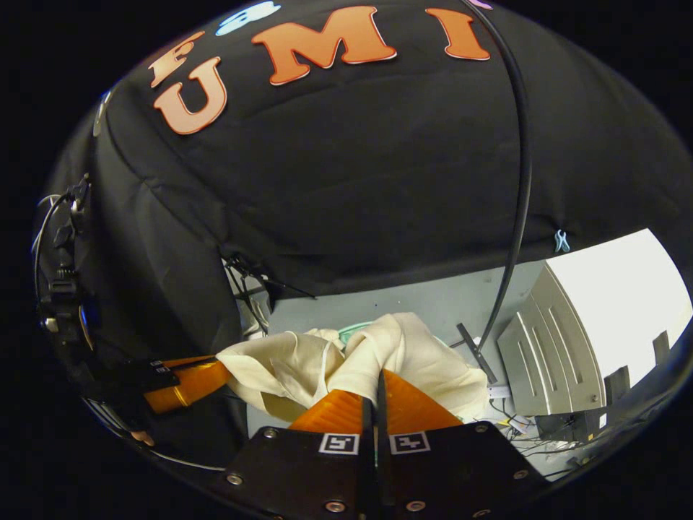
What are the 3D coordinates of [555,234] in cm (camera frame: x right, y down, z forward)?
(114.0, -17.4, 87.4)

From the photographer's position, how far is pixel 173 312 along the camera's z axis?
807 mm

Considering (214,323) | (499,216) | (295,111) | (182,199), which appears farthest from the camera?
(214,323)

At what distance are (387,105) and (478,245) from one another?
782 millimetres

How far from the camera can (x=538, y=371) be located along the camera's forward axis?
16.23 inches

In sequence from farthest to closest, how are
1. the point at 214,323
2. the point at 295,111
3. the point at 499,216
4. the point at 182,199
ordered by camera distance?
the point at 214,323 > the point at 499,216 > the point at 182,199 > the point at 295,111

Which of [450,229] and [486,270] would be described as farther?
[486,270]

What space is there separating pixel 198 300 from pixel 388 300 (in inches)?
36.97

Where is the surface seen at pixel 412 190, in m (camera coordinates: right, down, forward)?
(0.226, -0.278, 0.748)

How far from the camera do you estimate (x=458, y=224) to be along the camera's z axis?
2.808 ft

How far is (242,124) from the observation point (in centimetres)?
54.5

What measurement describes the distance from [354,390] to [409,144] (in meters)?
0.743

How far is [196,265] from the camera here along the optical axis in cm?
89.2

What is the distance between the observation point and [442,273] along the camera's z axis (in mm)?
1066

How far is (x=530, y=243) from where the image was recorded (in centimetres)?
92.6

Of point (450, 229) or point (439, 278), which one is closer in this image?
point (450, 229)

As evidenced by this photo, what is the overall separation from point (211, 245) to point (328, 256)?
1.644ft

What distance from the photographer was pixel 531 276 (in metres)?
0.919

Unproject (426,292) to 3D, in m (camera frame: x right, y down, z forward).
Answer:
(0.391, 0.182, 1.066)

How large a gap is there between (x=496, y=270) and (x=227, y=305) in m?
1.424

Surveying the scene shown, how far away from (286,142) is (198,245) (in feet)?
1.925

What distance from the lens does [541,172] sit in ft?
2.105
